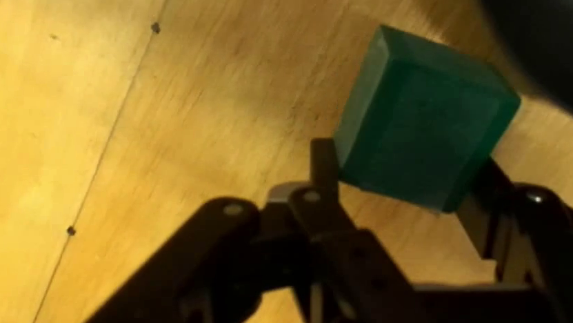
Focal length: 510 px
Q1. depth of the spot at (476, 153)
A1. 5.7 in.

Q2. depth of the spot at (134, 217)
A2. 12.6 in.

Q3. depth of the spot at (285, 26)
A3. 10.6 in.

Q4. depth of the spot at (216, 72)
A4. 11.2 in.

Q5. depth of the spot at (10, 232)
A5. 13.3 in.

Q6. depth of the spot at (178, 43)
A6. 11.1 in.

